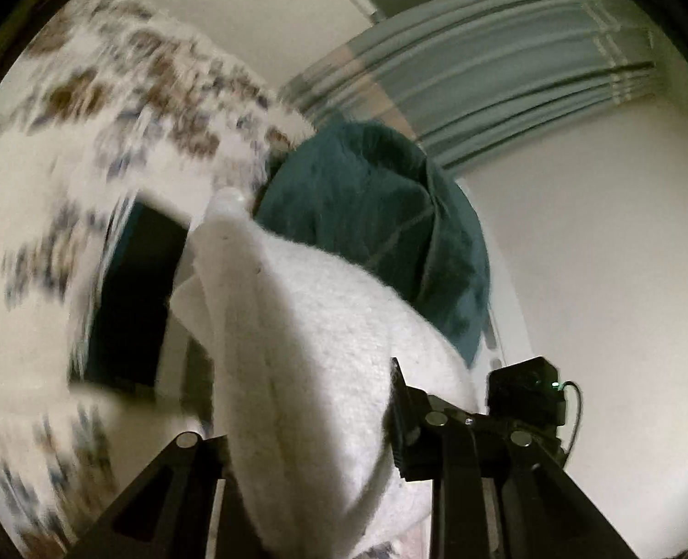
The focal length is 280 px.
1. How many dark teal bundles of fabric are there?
Just one
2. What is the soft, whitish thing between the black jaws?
It is a piece of white fabric, possibly a garment.
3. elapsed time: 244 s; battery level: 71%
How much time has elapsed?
The elapsed time is 244 s.
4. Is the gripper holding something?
Yes, it is
5. Estimate depth: point (257, 77).
782mm
6. Camera distance of point (363, 174)?
671mm
7. depth of the teal garment at (375, 222)
634mm
